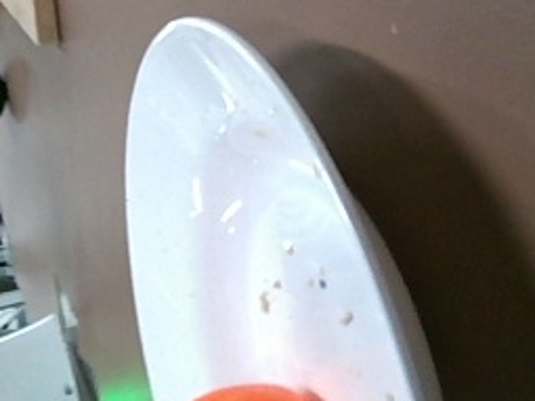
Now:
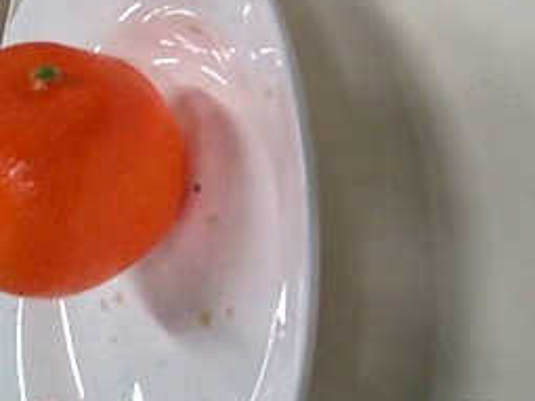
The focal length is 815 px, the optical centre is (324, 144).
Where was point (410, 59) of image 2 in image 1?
out of view
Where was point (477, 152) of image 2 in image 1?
out of view
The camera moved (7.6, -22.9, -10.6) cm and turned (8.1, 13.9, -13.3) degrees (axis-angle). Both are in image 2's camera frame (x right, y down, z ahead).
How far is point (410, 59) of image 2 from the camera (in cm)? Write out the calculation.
In image 1: out of view, so can't triangulate
Estimated depth ≈ 19.3 cm
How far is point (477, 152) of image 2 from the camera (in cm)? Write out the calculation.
In image 1: out of view, so can't triangulate
Estimated depth ≈ 17.4 cm
